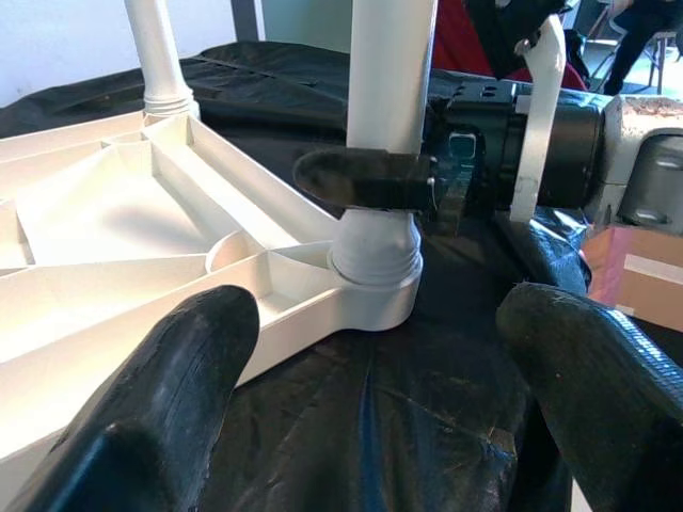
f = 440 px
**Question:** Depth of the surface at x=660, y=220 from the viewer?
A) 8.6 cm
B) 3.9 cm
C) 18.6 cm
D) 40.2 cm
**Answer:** C)

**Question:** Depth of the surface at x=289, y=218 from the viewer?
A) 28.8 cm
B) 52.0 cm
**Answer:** A)

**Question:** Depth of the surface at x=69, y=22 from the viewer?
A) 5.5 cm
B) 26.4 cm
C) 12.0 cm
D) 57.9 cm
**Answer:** D)

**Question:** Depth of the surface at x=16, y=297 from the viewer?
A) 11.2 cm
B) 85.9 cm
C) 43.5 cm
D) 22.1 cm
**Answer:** D)

